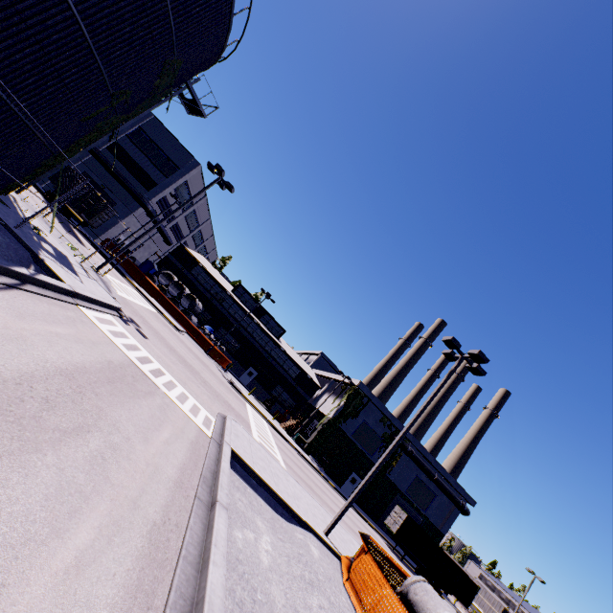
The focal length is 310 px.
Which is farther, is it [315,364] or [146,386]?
[315,364]

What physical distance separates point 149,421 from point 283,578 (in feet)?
16.5

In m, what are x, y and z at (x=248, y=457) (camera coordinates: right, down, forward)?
(-2.26, 5.88, 11.95)

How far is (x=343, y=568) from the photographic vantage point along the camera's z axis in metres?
10.4

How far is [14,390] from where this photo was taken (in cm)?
467

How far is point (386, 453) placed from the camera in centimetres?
1302

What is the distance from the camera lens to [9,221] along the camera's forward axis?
10.9 m

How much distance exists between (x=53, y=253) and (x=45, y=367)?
9.18m

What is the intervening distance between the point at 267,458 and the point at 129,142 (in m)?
39.2

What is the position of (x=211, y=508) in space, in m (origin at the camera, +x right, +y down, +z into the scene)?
(-2.03, 4.29, 6.52)

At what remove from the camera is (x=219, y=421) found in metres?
13.8

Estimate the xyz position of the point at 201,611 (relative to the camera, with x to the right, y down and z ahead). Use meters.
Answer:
(-1.32, 3.84, 3.85)

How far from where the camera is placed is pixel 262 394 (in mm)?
44938

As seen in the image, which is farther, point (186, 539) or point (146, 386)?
point (146, 386)

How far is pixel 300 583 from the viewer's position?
7.55m

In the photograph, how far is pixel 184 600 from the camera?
13.1 feet

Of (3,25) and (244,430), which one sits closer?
(3,25)

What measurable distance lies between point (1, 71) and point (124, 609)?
13213mm

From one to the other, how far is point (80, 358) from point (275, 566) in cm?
700

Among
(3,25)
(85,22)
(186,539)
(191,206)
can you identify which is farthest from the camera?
(191,206)

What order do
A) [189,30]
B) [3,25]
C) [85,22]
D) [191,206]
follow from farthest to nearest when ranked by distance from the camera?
[191,206], [189,30], [85,22], [3,25]

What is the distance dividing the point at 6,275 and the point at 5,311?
6.50 feet

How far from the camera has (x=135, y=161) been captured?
36.1 meters
